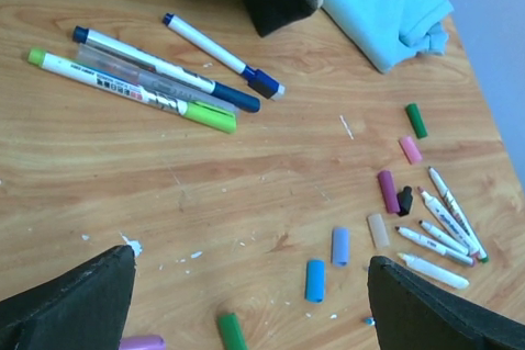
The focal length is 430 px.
In the pointing direction, the distance still to close between the jaws and the marker pen seen at (82, 35) is 17.0 cm.
In the gripper's forward direction, the gap from the tips to the purple cap seen at (384, 177) measures 21.4 cm.
The lateral correction needed for the purple cap seen at (384, 177) is to the right.
